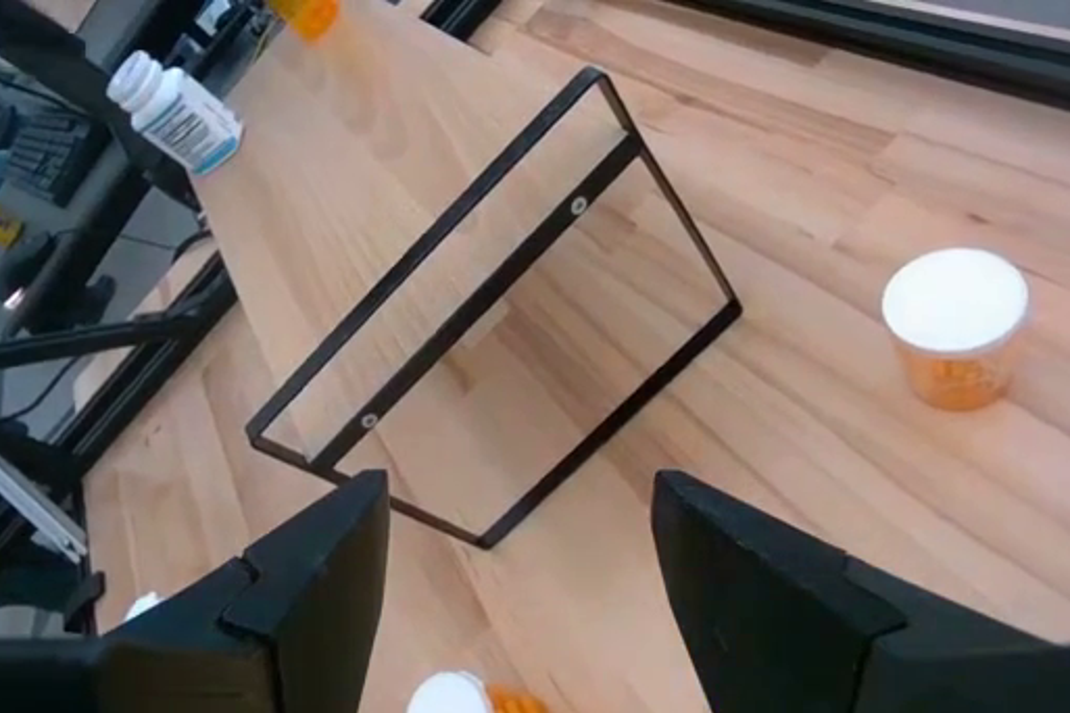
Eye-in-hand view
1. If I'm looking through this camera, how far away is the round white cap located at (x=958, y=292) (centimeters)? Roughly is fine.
25 centimeters
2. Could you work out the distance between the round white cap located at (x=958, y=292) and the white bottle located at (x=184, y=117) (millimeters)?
475 millimeters
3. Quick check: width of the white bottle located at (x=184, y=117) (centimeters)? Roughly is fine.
5 centimeters
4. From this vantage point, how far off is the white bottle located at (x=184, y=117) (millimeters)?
483 millimeters
